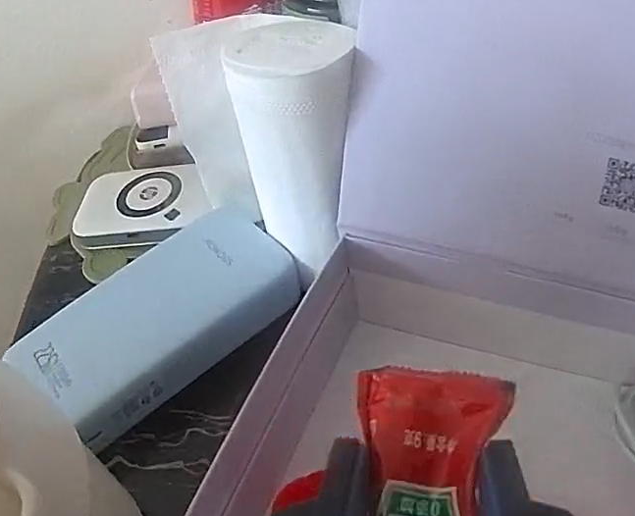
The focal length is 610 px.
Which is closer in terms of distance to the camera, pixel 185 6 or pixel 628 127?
pixel 628 127

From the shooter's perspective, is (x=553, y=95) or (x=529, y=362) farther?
(x=529, y=362)

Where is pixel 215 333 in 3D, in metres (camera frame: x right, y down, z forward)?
(-0.048, 0.034, 0.274)

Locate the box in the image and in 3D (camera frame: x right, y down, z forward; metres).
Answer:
(248, 448), at (-0.026, 0.067, 0.208)

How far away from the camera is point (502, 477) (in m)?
0.097

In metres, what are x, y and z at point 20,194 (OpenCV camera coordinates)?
(-0.269, -0.059, 0.493)

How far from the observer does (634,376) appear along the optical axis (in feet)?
0.780

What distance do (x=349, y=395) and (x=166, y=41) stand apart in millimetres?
192

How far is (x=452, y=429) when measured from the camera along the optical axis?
12.0 centimetres

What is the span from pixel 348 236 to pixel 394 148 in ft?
0.144

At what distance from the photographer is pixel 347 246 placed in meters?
0.259

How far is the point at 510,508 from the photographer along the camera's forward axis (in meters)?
0.087

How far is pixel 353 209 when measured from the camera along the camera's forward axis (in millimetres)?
252

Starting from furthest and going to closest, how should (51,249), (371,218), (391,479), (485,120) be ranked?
(51,249) > (371,218) > (485,120) > (391,479)

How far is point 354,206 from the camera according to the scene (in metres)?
0.251

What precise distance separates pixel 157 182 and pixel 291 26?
0.151 meters

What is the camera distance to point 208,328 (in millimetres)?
272

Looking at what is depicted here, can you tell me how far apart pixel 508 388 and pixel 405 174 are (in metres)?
0.129
